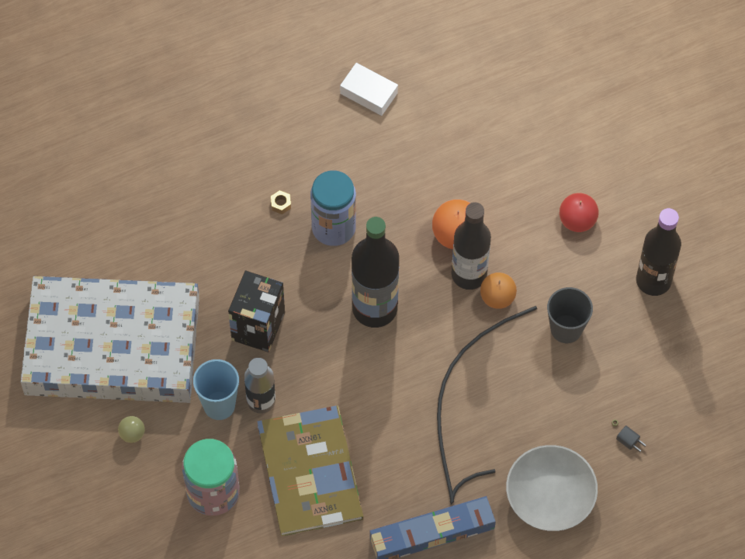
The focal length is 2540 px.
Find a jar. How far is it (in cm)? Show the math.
Pixel: (333, 208)
Opposite edges: (311, 208), (355, 208)
Apparent span = 355 - 311 = 44 px
Real span: about 7.3 cm
Depth = focal length * real span / apparent span = 2540 * 7.3 / 44 = 421.4 cm
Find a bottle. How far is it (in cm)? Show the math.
Pixel: (660, 255)
Opposite edges: (642, 247), (678, 256)
Apparent span = sqrt((678 - 642)^2 + (256 - 247)^2) = 37 px
Real span: about 5.9 cm
Depth = focal length * real span / apparent span = 2540 * 5.9 / 37 = 405.0 cm
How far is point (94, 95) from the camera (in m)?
4.379
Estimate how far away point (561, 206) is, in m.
4.242
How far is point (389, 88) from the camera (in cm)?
435.5
